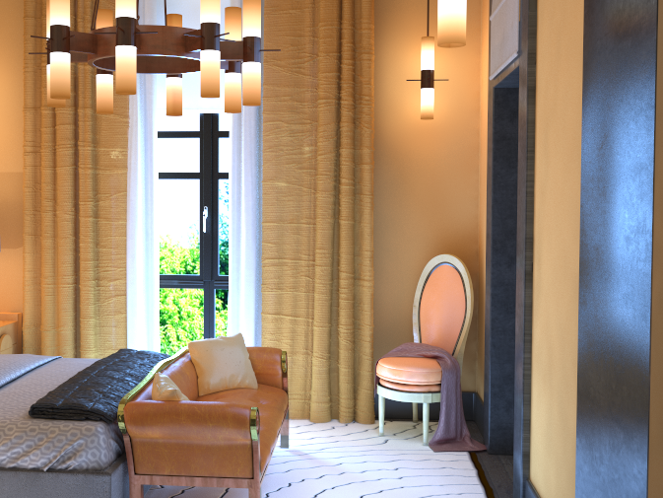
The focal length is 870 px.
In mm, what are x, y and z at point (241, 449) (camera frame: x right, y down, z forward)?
(-391, 870, 3800)

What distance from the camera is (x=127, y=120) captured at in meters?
5.90

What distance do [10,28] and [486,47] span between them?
3302mm

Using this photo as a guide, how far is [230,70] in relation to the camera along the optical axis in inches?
174

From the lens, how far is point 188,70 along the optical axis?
4380 millimetres

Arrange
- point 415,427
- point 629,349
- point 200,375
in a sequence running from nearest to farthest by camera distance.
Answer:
point 629,349
point 200,375
point 415,427

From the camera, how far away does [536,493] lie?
3982mm

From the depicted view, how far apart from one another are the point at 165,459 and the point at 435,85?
3284 mm

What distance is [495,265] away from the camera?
5209 mm

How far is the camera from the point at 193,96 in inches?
246

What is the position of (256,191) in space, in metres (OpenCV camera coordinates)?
(-0.51, -0.39, 5.91)

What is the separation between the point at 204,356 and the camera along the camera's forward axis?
500 cm

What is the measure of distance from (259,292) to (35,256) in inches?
62.1

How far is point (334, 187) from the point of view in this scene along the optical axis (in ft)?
19.1

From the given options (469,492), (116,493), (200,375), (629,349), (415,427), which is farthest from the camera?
(415,427)

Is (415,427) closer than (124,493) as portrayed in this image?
No

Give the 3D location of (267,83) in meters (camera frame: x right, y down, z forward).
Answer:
(-0.43, -1.11, 5.85)

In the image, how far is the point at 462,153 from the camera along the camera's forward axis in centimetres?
598

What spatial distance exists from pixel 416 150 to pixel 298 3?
1.26 meters

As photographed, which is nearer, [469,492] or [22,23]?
[469,492]

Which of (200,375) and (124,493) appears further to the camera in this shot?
(200,375)

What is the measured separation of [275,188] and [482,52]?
1658mm

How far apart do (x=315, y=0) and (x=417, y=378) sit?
8.39 ft
